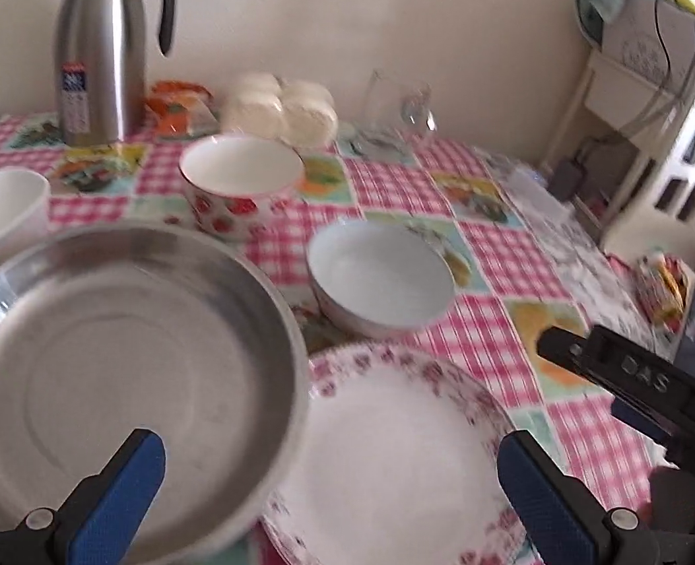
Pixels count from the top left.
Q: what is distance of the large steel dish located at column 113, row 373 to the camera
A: about 20.9 centimetres
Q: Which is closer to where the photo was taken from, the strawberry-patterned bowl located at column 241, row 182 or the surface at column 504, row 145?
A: the strawberry-patterned bowl located at column 241, row 182
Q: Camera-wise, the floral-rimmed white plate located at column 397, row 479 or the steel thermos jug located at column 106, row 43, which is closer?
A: the floral-rimmed white plate
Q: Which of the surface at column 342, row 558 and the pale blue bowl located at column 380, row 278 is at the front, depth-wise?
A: the surface at column 342, row 558
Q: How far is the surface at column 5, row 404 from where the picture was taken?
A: about 16.3 centimetres
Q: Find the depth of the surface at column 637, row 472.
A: about 27.8 centimetres
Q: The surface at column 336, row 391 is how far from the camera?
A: about 26.2 centimetres
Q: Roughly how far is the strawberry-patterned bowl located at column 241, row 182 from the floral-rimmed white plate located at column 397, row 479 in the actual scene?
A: about 30.4 centimetres
